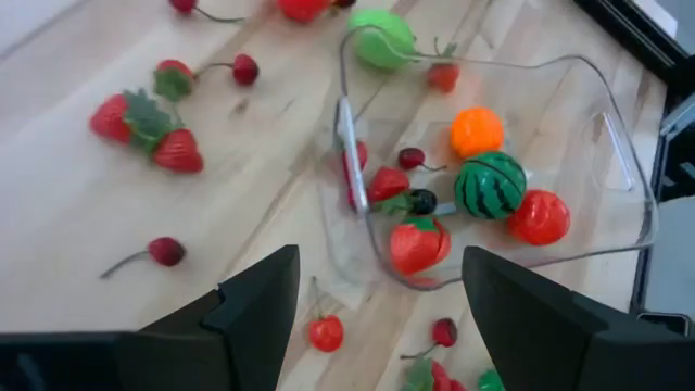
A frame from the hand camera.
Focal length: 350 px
1. Is the camera more than 7 in away from point (x=47, y=86)?
(A) Yes (B) No
A
2. For this image, is the camera closer to point (x=675, y=166) or not, when compared with point (x=337, y=351)?
(A) Yes (B) No
B
3. Check whether the distance from the camera to point (x=501, y=59) is below 30 in.
(A) No (B) Yes
B
4. depth from camera for point (x=85, y=122)
(A) 5.7 in (B) 9.8 in
B
5. What is the direct line distance between point (x=337, y=351) and point (x=501, y=59)?
(A) 22.7 in (B) 15.2 in
B
6. From where this photo was taken, how far away is point (x=83, y=212)?
(A) 4.4 in (B) 2.1 in (C) 9.2 in
C
7. the camera and point (x=457, y=35) less than 38 in apart?
(A) No (B) Yes
B
